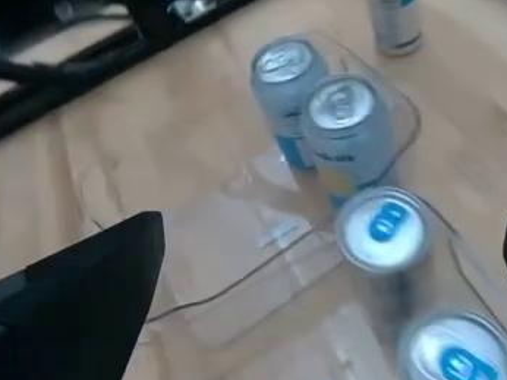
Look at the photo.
If paint floods the photo upward from the bottom, does the silver-topped soda can at (454, 357) stay clear of it longer than the blue lemon-print soda can at (383, 222)? Answer in JSON.
=> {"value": "no"}
Sorting by position in the frame with the lowest in the image listed first, which of the silver-topped soda can at (454, 357) or the blue lemon-print soda can at (383, 222) comes first? Answer in JSON.
=> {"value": "the silver-topped soda can"}
If the silver-topped soda can at (454, 357) gets towed away from the middle of the image, which side goes last, right or left? Answer in JSON.
=> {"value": "left"}
If the gripper must move away from the silver-topped soda can at (454, 357), should it shift left or right in this view? Answer in JSON.
=> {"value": "left"}
After exchanging the two side halves of this picture, would the left half contain the blue lemon-print soda can at (383, 222)? Answer in JSON.
=> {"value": "yes"}
